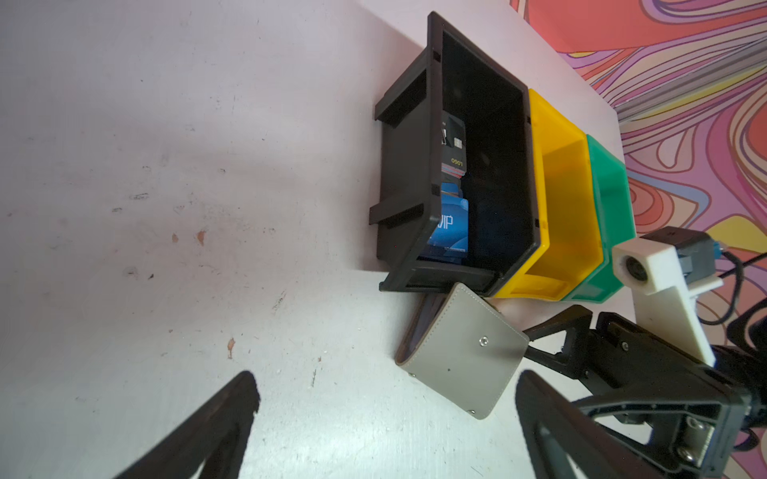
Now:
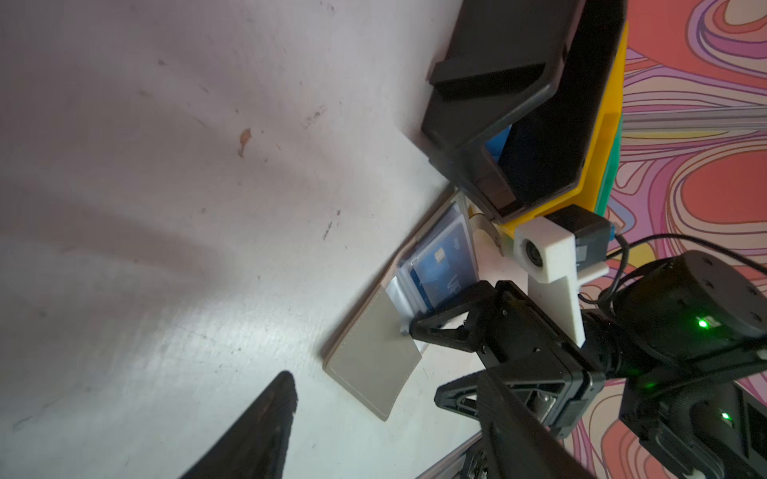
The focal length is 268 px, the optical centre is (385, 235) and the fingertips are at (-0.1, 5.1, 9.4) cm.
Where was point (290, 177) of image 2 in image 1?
[271, 353]
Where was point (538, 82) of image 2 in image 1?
[424, 215]
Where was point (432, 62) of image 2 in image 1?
[368, 208]
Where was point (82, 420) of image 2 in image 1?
out of view
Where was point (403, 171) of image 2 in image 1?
[372, 296]
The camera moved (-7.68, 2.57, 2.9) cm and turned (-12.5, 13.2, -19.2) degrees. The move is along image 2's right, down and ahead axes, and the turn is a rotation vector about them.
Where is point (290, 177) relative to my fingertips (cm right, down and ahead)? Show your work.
Same point in image 1: (271, 353)
Lens distortion: small
With the camera's turn undone = (271, 353) rotated by (12.5, -13.2, 19.2) degrees = (171, 244)
Disparity in x = 171 - 290 = -119 px
Pixels from centre = 171 - 385 = -214 px
Depth = (focal length * move right - pixels from centre * move ahead) / disparity = (268 * (-7.68) - (-214) * 2.9) / (-119) = (-2058.24 - (-620.6)) / (-119) = -1437.64 / (-119) = 12.1 cm
Right of the camera = (x - centre x) * depth / focal length = (290 - 385) * 12.1 / 268 = -4.3 cm
Down from the camera = (y - centre y) * depth / focal length = (177 - 235) * 12.1 / 268 = -2.6 cm
Offset = (right, down, depth) - fingertips = (-4.3, -2.6, 12.1) - (-0.1, 5.1, 9.4) = (-4.2, -7.7, 2.7) cm
Between the fingers? no
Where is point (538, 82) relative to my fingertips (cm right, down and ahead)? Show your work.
Same point in image 1: (424, 215)
Lens distortion: small
With the camera's turn undone = (424, 215) rotated by (12.5, -13.2, 19.2) degrees = (378, 160)
Disparity in x = 378 - 538 = -160 px
Pixels from centre = 378 - 385 = -7 px
Depth = (focal length * move right - pixels from centre * move ahead) / disparity = (268 * (-7.68) - (-7) * 2.9) / (-160) = (-2058.24 - (-20.3)) / (-160) = -2037.94 / (-160) = 12.7 cm
Right of the camera: about 7.2 cm
Down from the camera: about -6.8 cm
Offset = (right, down, depth) - fingertips = (7.2, -6.8, 12.7) - (-0.1, 5.1, 9.4) = (7.3, -11.9, 3.3) cm
Between the fingers? no
